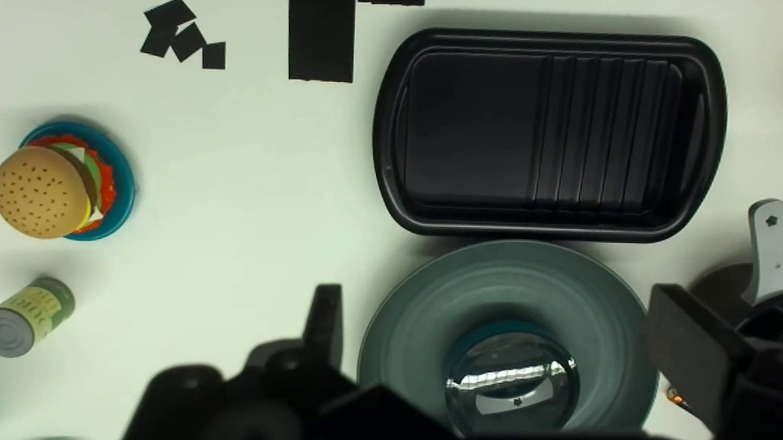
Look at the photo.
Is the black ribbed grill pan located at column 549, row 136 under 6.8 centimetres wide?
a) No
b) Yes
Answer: a
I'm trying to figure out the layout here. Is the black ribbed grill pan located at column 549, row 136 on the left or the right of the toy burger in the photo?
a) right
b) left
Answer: a
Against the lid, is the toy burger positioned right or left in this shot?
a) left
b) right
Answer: a
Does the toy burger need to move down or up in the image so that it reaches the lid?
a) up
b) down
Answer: b
